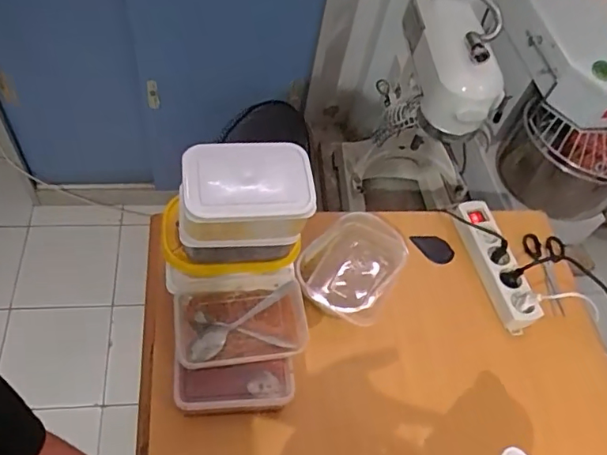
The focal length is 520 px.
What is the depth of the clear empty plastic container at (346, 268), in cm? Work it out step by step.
Edges: (376, 215), (323, 311)
Actual span ~ 18.0 cm
Span in pixels = sqrt((376 - 323)**2 + (311 - 215)**2) = 110 px
Depth = focal length * actual span / span in pixels = 520 * 18.0 / 110 = 85.1 cm
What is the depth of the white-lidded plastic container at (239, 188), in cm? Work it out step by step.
Edges: (178, 194), (316, 194)
Actual span ~ 17.2 cm
Span in pixels = 316 - 178 = 138 px
Depth = focal length * actual span / span in pixels = 520 * 17.2 / 138 = 64.8 cm
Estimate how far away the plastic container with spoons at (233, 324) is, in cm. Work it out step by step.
Edges: (175, 335), (306, 318)
Actual span ~ 18.2 cm
Span in pixels = sqrt((306 - 175)**2 + (335 - 318)**2) = 132 px
Depth = focal length * actual span / span in pixels = 520 * 18.2 / 132 = 71.7 cm
